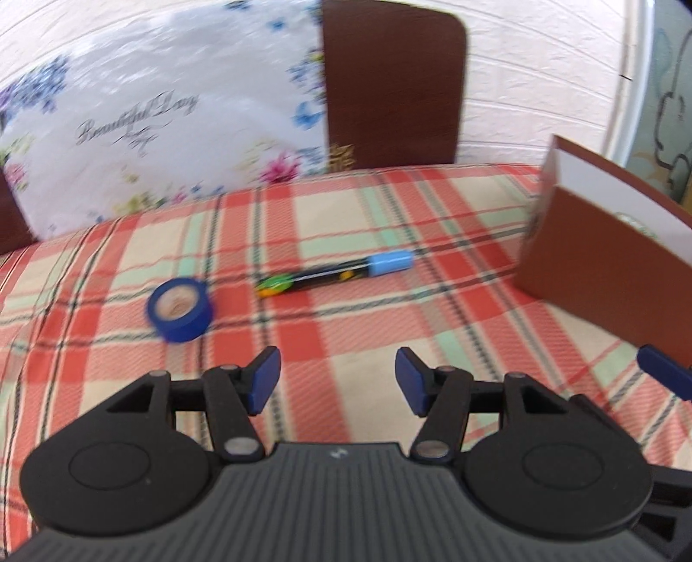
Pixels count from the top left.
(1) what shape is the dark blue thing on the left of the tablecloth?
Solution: round, like a ring
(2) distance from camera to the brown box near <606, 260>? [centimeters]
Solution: 18.8 cm.
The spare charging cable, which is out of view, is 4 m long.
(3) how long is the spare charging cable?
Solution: The spare charging cable is 4 m long.
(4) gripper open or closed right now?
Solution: The gripper is open.
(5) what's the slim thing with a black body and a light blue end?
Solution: It looks like a marker pen.
